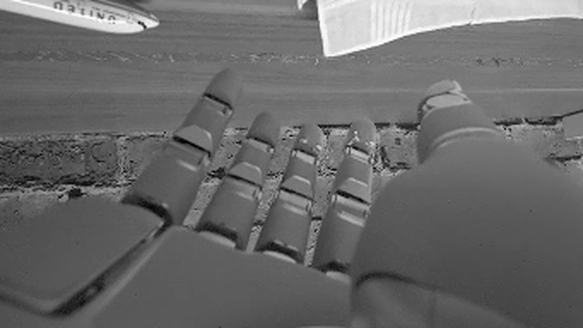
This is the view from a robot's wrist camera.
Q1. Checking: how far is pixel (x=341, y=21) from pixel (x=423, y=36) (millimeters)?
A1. Approximately 102 mm

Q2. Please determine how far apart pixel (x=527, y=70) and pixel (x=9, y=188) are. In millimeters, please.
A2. Approximately 642 mm

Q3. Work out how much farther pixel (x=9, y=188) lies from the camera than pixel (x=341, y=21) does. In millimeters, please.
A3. Approximately 252 mm

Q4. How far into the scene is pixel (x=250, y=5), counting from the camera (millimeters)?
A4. Approximately 239 mm

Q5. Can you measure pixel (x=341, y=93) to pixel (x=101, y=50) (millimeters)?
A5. Approximately 252 mm

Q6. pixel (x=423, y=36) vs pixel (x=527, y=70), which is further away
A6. Pixel (x=527, y=70)

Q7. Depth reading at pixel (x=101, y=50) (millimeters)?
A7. Approximately 286 mm

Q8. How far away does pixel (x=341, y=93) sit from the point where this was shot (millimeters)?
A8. Approximately 443 mm

